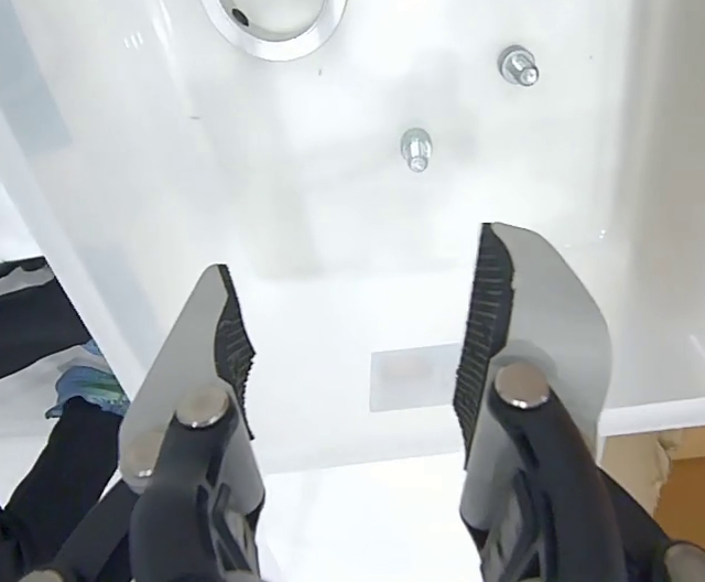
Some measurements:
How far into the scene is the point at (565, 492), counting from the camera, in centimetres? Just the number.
7

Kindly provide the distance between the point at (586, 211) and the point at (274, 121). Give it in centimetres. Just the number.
14

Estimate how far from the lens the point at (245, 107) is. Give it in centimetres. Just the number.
21

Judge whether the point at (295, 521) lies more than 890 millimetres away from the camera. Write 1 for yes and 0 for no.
0

